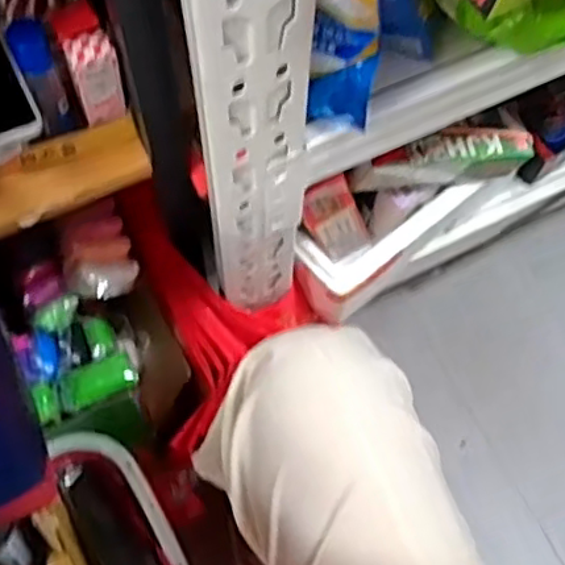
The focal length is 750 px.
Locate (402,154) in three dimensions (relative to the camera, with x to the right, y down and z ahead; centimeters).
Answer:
(12.1, -12.9, 75.4)

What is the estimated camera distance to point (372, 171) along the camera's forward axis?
74.8 cm

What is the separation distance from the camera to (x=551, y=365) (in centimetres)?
104.5

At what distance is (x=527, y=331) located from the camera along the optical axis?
3.467 ft

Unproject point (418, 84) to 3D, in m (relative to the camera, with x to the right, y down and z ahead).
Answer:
(0.111, -0.162, 0.609)

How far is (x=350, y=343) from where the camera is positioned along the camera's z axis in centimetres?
59.1

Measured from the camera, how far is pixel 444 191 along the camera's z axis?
85.4 centimetres

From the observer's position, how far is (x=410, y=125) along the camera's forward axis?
2.046 feet

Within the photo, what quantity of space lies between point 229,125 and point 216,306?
296 mm

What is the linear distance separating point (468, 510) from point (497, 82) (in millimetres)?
579

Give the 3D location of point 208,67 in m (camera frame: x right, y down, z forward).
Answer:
(-0.042, -0.124, 0.430)

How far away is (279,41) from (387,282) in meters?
0.469

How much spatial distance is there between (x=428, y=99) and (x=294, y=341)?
0.226 metres

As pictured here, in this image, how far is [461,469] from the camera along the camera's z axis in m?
1.000

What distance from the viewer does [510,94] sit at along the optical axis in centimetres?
66.6

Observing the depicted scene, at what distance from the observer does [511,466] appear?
100.0 cm
